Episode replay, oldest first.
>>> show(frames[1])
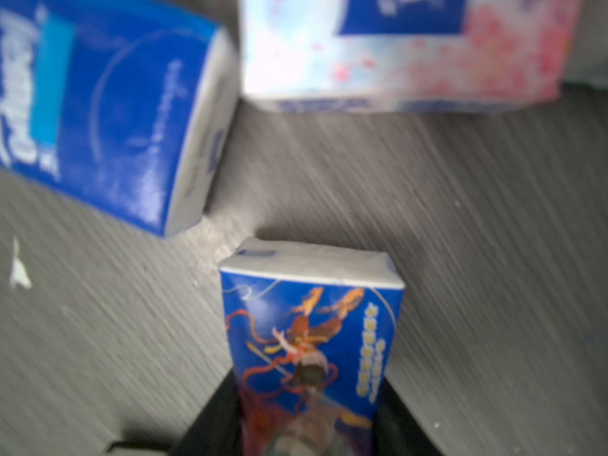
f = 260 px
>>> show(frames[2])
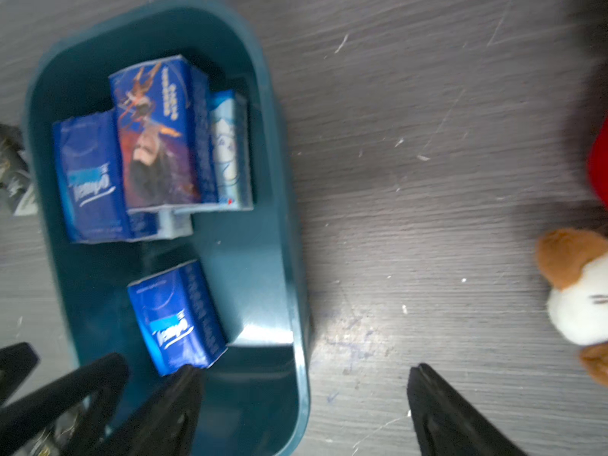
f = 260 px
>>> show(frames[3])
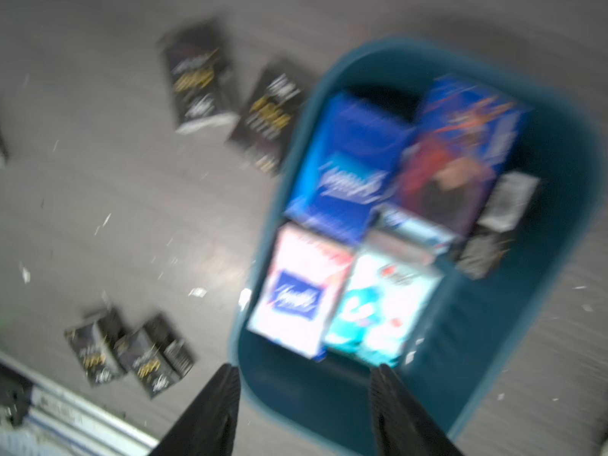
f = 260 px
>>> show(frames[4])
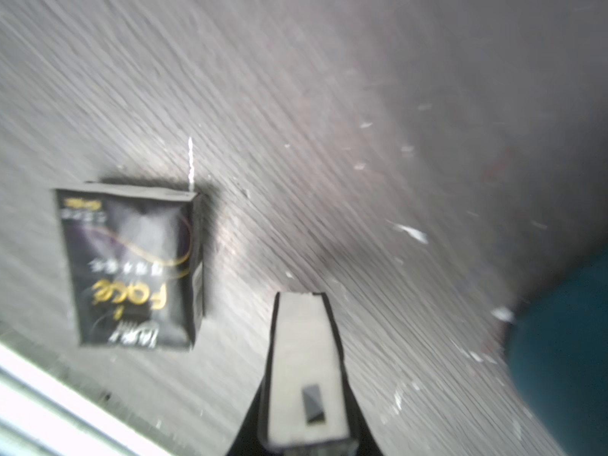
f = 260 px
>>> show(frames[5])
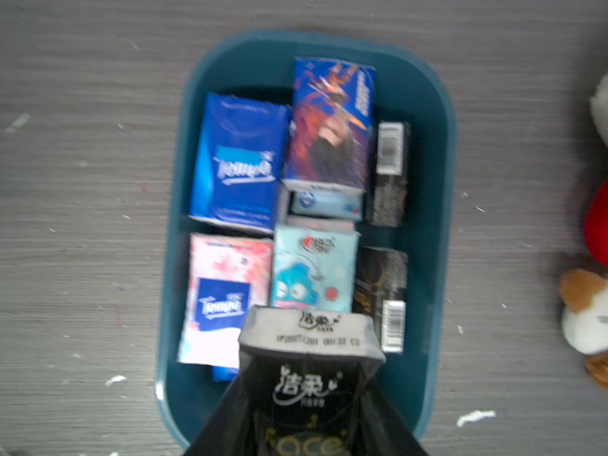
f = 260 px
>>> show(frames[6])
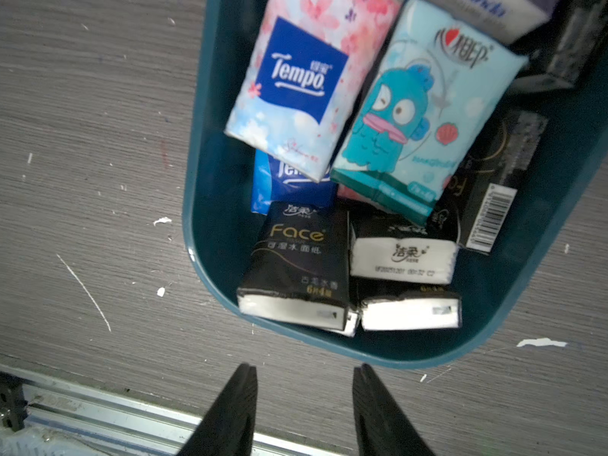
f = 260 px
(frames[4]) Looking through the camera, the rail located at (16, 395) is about 139 millimeters away.
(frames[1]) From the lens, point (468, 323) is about 95 millimeters away.
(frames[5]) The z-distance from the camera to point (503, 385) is 214 millimeters.
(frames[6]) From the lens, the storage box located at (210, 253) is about 141 millimeters away.
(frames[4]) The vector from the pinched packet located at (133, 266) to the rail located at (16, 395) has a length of 119 millimeters.
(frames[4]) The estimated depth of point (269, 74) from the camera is 104 millimeters.
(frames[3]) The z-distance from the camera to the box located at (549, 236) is 145 millimeters.
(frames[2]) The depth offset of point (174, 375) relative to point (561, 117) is -53 millimeters.
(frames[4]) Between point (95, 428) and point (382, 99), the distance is 223 millimeters.
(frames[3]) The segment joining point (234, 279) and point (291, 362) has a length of 88 millimeters.
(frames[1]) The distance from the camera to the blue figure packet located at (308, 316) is 61 millimeters.
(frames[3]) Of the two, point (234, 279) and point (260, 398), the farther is point (234, 279).
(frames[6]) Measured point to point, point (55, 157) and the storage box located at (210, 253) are 172 millimeters apart.
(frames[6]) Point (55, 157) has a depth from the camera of 206 millimeters.
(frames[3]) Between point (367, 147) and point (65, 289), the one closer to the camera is point (367, 147).
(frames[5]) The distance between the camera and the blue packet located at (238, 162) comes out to 156 millimeters.
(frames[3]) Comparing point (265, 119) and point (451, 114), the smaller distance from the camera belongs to point (451, 114).
